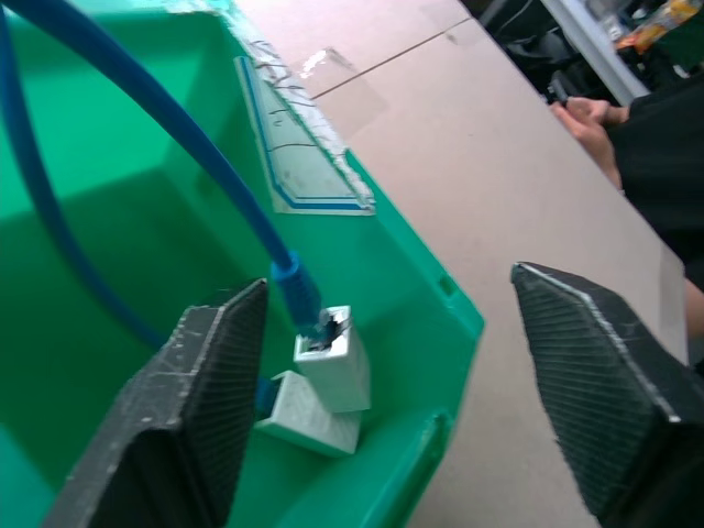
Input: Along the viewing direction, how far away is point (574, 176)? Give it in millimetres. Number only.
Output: 485
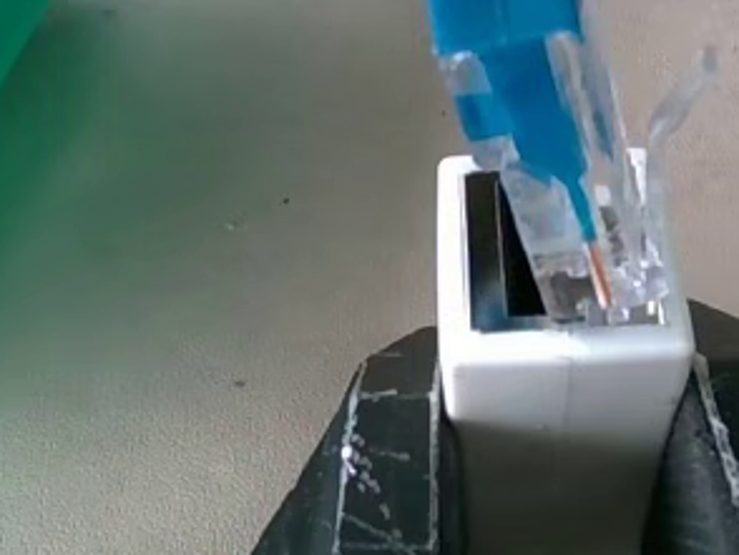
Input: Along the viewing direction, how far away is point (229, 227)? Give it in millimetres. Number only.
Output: 122
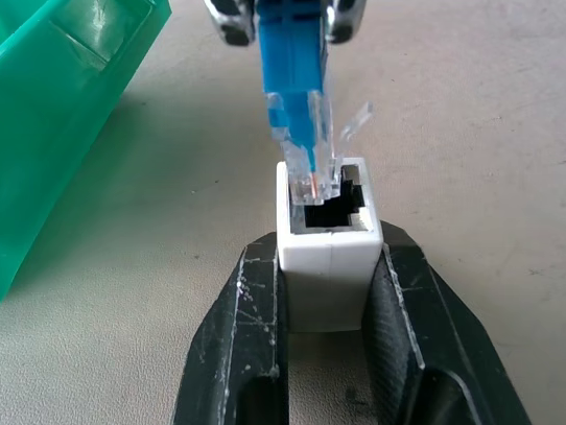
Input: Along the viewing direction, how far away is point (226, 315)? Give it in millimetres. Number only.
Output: 67
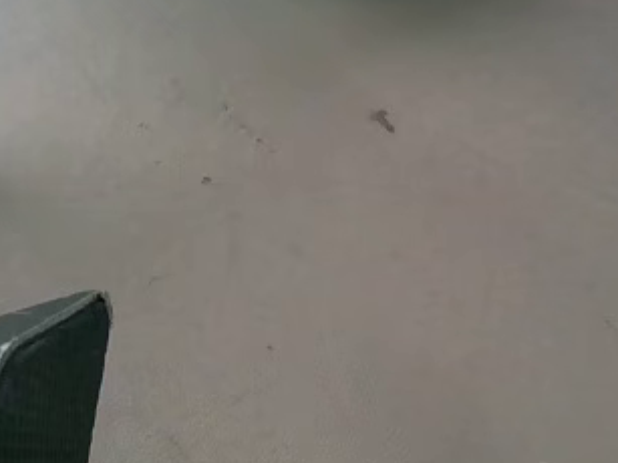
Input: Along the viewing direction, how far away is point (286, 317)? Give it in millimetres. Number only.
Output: 156
